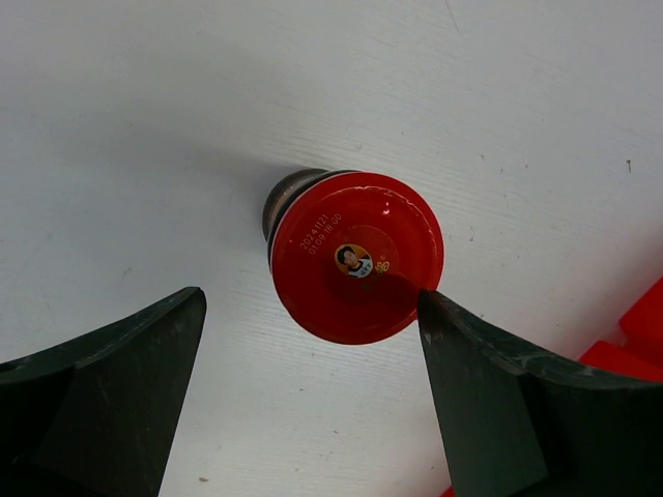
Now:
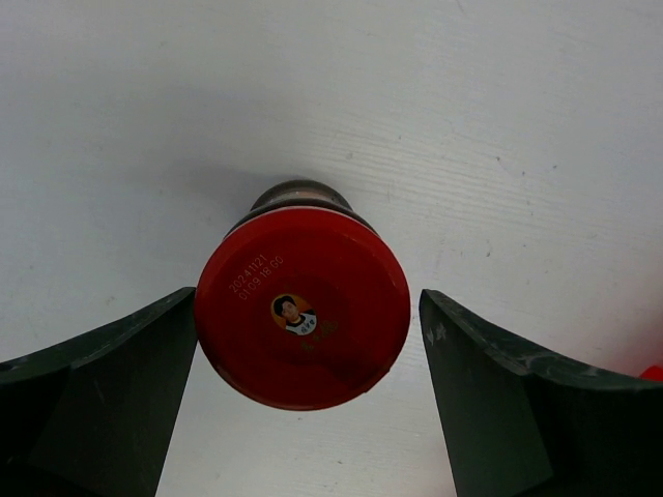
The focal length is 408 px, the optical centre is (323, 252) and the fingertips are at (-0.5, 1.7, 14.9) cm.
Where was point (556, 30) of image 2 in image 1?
[531, 54]
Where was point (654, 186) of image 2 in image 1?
[602, 188]
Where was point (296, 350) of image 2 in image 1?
[355, 291]
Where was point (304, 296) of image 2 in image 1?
[361, 244]
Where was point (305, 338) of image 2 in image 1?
[363, 279]
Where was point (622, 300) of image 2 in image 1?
[576, 283]
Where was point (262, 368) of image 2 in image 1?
[326, 305]
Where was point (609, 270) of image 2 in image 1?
[567, 257]
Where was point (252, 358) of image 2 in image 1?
[318, 298]
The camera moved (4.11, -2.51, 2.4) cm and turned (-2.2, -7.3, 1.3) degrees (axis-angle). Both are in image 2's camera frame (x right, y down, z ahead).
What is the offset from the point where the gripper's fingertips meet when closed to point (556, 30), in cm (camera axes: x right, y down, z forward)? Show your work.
Same point in image 1: (531, 54)
Lens distortion: small
Corrected for the turn = (531, 54) rotated by (2.2, 7.3, -1.3) degrees = (601, 12)
Disparity in x = 601 - 556 = 45 px
Pixels from centre = 601 - 323 = 278 px
Depth = (focal length * move right - pixels from centre * move ahead) / disparity = (408 * 4.11 - 278 * 2.4) / 45 = (1676.88 - 667.2) / 45 = 1009.68 / 45 = 22.4 cm
Right of the camera: about 13.0 cm
Down from the camera: about -12.4 cm
Offset = (right, down, depth) - fingertips = (13.0, -12.4, 22.4) - (-0.5, 1.7, 14.9) = (13.5, -14.1, 7.5) cm
Is that point where the fingertips would close? no
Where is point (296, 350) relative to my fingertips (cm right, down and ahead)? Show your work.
Same point in image 1: (355, 291)
Lens distortion: small
Corrected for the turn = (355, 291) rotated by (2.2, 7.3, -1.3) degrees = (409, 274)
Disparity in x = 409 - 296 = 113 px
Pixels from centre = 409 - 323 = 86 px
Depth = (focal length * move right - pixels from centre * move ahead) / disparity = (408 * 4.11 - 86 * 2.4) / 113 = (1676.88 - 206.4) / 113 = 1470.48 / 113 = 13.0 cm
Right of the camera = (x - centre x) * depth / focal length = (296 - 323) * 13.0 / 408 = -0.9 cm
Down from the camera = (y - centre y) * depth / focal length = (350 - 252) * 13.0 / 408 = 3.1 cm
Offset = (right, down, depth) - fingertips = (-0.9, 3.1, 13.0) - (-0.5, 1.7, 14.9) = (-0.4, 1.4, -1.9) cm
Is that point where the fingertips would close? yes
